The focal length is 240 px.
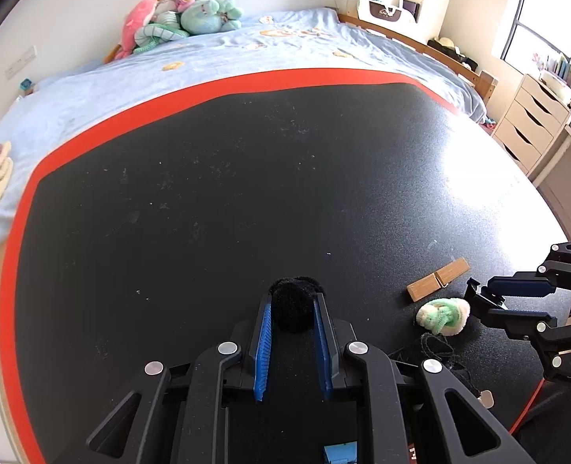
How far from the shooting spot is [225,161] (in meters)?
0.200

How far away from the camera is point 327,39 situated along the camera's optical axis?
76.6 cm

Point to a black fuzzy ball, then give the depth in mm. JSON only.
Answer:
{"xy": [292, 305], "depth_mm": 114}

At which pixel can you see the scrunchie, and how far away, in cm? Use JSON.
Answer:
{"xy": [444, 315], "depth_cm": 11.7}

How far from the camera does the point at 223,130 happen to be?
22.6 cm

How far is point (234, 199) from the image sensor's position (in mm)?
177

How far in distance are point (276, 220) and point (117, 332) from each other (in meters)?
0.134

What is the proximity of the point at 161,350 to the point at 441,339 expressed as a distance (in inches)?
6.91

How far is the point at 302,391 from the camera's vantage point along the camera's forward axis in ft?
0.360

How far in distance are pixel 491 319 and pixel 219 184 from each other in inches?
8.90

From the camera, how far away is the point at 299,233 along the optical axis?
16.4 centimetres

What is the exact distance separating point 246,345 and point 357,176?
0.164 m

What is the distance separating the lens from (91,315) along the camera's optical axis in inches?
4.77

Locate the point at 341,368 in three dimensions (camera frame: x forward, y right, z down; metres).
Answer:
(0.069, 0.018, 0.045)

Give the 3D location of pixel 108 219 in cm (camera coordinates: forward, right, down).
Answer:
(16.3, -14.8, -1.2)

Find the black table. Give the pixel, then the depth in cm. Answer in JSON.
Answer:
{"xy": [211, 193], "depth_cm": 18.0}

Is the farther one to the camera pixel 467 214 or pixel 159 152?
pixel 159 152

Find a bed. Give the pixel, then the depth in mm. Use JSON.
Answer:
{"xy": [211, 66], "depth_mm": 499}

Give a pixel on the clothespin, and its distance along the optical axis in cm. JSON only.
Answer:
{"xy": [438, 279], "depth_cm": 13.9}

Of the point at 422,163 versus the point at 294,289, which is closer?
the point at 294,289

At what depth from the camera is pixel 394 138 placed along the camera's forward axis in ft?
0.778

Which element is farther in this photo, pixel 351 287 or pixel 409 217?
pixel 409 217
